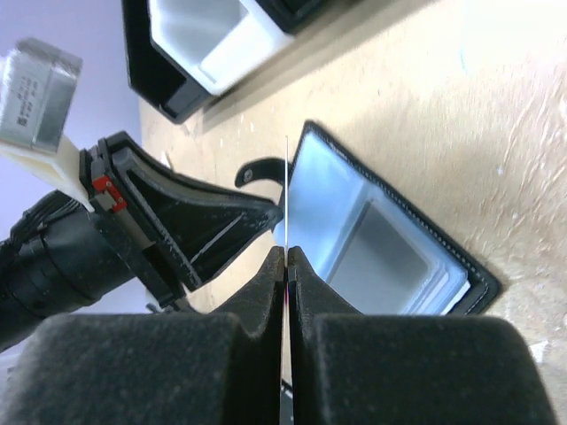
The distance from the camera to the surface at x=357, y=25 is 8.0 in.
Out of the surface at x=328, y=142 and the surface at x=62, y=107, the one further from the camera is the surface at x=328, y=142.
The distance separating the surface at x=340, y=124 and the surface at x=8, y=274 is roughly 8.2 in.
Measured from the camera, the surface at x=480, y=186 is 6.0 in away.
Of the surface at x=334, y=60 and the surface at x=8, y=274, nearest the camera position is the surface at x=8, y=274.
